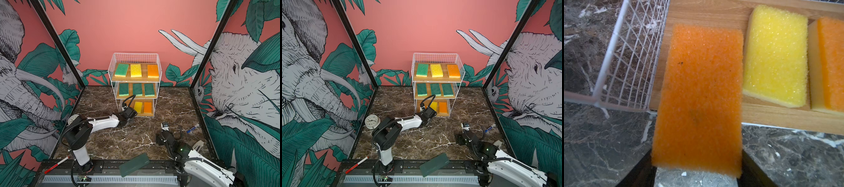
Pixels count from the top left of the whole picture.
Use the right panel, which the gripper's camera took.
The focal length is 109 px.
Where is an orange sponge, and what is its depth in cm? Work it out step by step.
Pixel: (699, 95)
Edge pixels: (661, 96), (740, 103)
Size in pixels = √((740 − 661)² + (103 − 96)²) = 79 px
Physical size ≈ 6.5 cm
Distance = focal length × physical size ÷ size in pixels = 109 × 6.5 ÷ 79 = 9.0 cm
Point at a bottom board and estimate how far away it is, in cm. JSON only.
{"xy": [702, 10], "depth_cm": 16.8}
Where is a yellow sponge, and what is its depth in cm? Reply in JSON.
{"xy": [775, 56], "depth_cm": 13.0}
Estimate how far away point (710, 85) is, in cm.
9.1
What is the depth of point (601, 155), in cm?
13.4
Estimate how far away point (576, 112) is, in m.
0.14
